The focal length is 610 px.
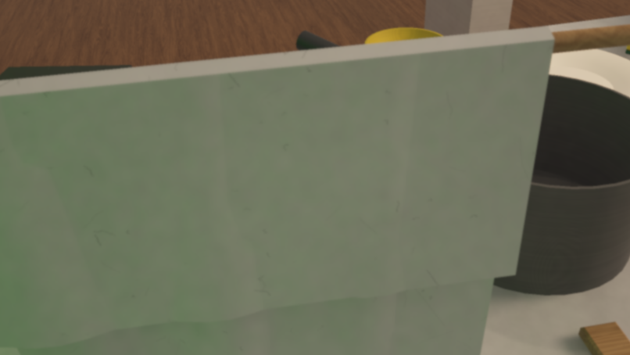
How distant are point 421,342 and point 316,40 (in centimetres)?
38.1

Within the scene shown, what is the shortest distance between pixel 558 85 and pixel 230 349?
0.449 m

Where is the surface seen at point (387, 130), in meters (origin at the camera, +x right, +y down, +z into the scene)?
(0.028, -0.018, 0.236)

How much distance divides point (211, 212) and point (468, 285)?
0.149 metres

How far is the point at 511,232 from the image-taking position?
275mm

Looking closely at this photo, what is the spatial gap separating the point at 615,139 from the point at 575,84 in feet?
0.215

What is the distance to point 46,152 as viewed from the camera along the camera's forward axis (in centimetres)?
21.9

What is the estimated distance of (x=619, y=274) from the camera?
1.754ft

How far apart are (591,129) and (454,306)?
0.364 meters

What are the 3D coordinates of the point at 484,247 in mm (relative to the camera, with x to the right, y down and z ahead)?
(77, 32, 277)

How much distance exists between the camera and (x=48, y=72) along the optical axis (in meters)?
0.764

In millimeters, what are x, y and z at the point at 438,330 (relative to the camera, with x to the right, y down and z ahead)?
(68, 84, 335)

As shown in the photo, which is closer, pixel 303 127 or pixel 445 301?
pixel 303 127

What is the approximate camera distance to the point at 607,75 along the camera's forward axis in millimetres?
838

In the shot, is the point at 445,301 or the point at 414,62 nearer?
the point at 414,62

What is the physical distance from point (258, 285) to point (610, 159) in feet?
1.510

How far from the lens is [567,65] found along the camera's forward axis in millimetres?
872

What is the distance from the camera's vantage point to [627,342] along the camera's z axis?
0.459 meters

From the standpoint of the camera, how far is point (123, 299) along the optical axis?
26.3cm

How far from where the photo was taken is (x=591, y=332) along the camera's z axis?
468 mm
